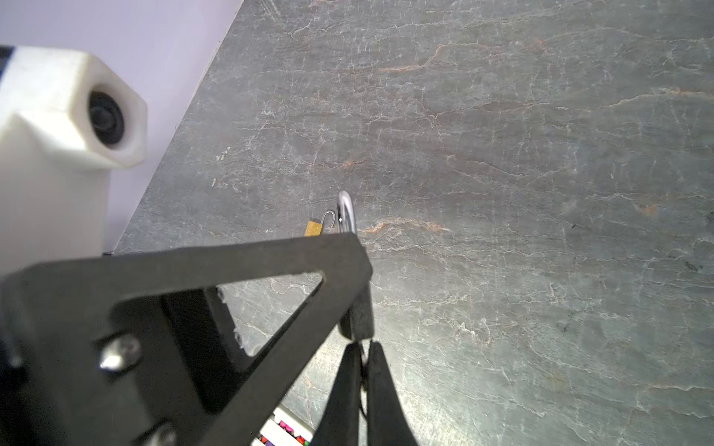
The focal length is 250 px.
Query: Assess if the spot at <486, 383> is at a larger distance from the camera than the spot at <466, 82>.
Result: nope
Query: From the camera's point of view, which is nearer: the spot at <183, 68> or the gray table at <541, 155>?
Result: the gray table at <541, 155>
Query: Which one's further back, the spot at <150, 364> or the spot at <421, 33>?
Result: the spot at <421, 33>
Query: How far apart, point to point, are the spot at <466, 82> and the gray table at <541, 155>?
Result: 151 millimeters
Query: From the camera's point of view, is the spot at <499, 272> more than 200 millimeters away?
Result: yep
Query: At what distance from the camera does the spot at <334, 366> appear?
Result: 344 millimeters
